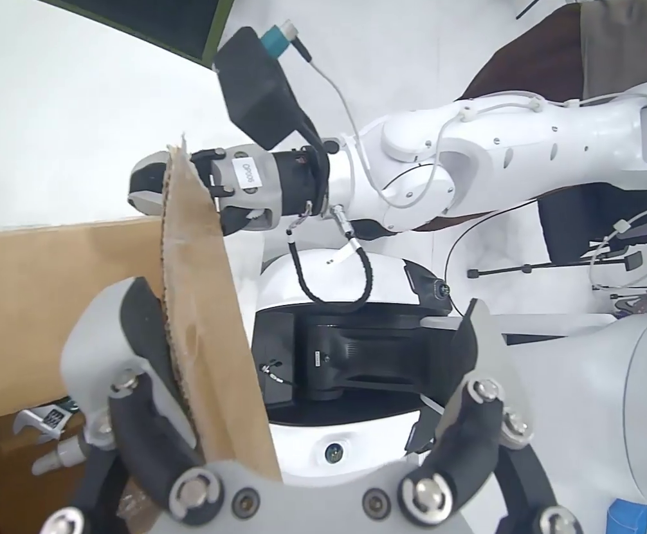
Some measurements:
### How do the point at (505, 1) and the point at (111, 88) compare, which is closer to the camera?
point at (111, 88)

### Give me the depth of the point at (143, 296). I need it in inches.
4.0

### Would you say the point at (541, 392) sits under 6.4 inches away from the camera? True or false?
false

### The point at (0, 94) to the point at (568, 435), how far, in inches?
28.5

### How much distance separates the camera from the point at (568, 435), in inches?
13.6

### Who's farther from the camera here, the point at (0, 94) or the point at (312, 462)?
point at (312, 462)

